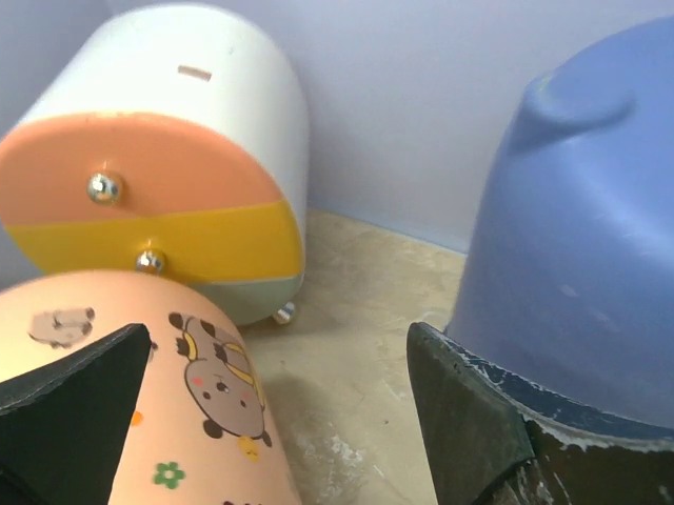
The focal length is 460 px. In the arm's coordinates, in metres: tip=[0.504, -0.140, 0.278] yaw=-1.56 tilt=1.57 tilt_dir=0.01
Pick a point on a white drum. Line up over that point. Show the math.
White drum: pixel (165, 137)
Spot straight below the gripper: below the image
Error right in the image: about -0.076 m
Error up in the image: about 0.154 m
Image right, in the arm's axes = (cos(yaw), sin(yaw)) = (cos(-1.56), sin(-1.56)) = (0.011, -1.000)
Image up, in the arm's axes = (-sin(yaw), cos(yaw)) = (1.000, 0.011)
Move = error right * image right + error up * image up = -0.076 * (0.011, -1.000) + 0.154 * (1.000, 0.011) = (0.153, 0.078) m
Goal = tip + move = (0.504, -0.140) + (0.153, 0.078) = (0.657, -0.062) m
Distance to move = sqrt(0.153^2 + 0.078^2) = 0.172 m
Already lined up (within 0.02 m)? 0.172 >= 0.02, so no
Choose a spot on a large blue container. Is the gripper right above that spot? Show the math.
Large blue container: pixel (608, 242)
Spot straight below the gripper: below the image
Error right in the image: about 0.108 m
Error up in the image: about 0.018 m
Image right, in the arm's axes = (cos(yaw), sin(yaw)) = (cos(-1.56), sin(-1.56)) = (0.011, -1.000)
Image up, in the arm's axes = (-sin(yaw), cos(yaw)) = (1.000, 0.011)
Move = error right * image right + error up * image up = 0.108 * (0.011, -1.000) + 0.018 * (1.000, 0.011) = (0.019, -0.108) m
Goal = tip + move = (0.504, -0.140) + (0.019, -0.108) = (0.523, -0.248) m
Distance to move = sqrt(0.019^2 + (-0.108)^2) = 0.110 m
Lined up (within 0.02 m)? 0.110 >= 0.02, so no
